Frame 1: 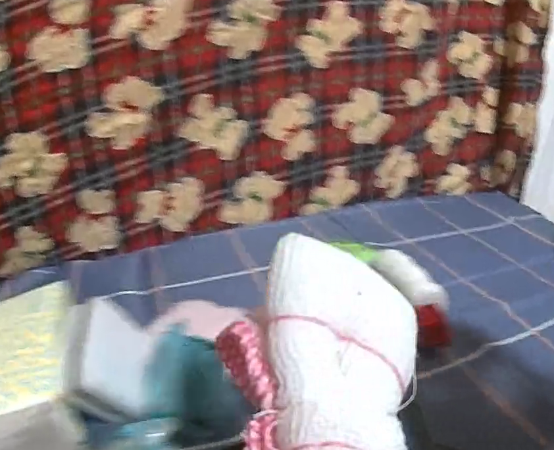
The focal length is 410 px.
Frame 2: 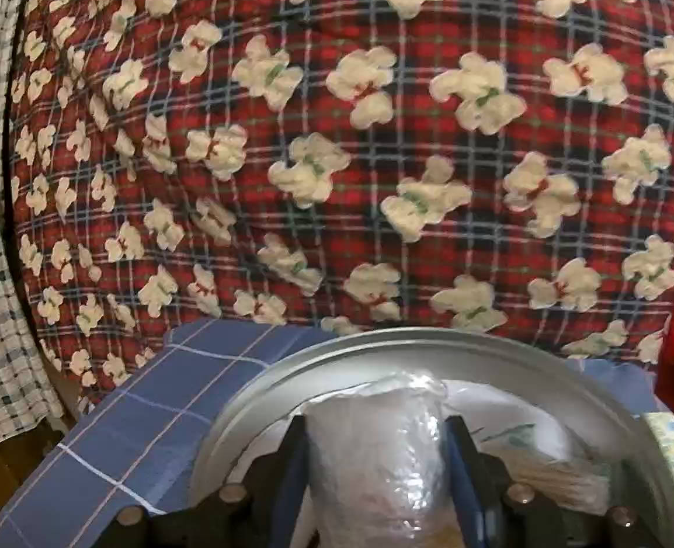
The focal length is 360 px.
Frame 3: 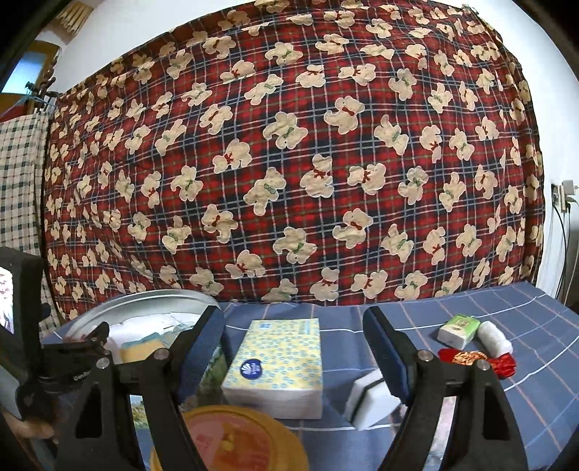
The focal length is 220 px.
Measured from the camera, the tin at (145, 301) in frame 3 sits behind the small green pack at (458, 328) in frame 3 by eleven centimetres.
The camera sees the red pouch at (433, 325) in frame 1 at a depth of twenty-six centimetres.
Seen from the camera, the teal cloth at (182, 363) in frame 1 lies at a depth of twenty centimetres.
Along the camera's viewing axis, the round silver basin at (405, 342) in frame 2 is twenty-eight centimetres out.
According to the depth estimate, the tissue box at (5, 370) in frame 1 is nineteen centimetres from the camera.
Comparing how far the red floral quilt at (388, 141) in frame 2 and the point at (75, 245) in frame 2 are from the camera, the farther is the point at (75, 245) in frame 2.
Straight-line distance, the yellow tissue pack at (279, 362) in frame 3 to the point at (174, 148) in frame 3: forty-two centimetres.
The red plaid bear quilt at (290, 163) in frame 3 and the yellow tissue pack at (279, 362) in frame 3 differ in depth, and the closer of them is the yellow tissue pack.
